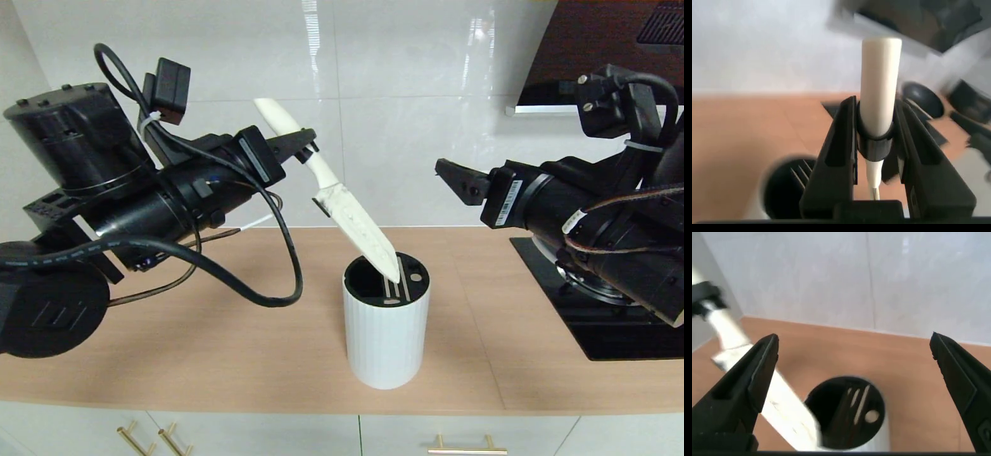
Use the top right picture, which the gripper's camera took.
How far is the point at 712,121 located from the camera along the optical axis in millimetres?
578

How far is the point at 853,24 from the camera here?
76.7 centimetres

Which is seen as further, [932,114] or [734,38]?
[932,114]

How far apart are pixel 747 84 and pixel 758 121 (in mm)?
149

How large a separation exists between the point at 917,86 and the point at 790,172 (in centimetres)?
105.6

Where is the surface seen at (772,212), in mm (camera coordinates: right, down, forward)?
(-88, 130, 267)

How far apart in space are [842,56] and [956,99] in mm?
1268

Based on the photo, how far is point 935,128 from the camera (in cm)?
120.0

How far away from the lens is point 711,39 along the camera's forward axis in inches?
21.69

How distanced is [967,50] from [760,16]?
1.499 meters

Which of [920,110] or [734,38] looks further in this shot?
[920,110]

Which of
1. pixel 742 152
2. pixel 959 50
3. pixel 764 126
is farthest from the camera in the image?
pixel 959 50

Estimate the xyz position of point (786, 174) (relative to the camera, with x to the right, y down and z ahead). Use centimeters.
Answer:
(-8.3, 9.6, 31.9)

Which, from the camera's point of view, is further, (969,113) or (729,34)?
(969,113)

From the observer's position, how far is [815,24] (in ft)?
2.257

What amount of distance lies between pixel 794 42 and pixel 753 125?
0.983 ft

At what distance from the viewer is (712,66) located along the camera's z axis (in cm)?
60.4

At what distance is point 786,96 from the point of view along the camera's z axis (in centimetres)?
83.0

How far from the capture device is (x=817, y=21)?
2.251 ft

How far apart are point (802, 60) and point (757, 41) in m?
0.184

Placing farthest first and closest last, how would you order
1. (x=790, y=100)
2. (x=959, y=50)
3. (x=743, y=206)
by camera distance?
(x=959, y=50)
(x=790, y=100)
(x=743, y=206)

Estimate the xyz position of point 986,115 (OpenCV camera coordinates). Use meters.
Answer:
(1.190, 0.033, 1.558)

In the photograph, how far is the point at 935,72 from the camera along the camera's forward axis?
146.0 cm
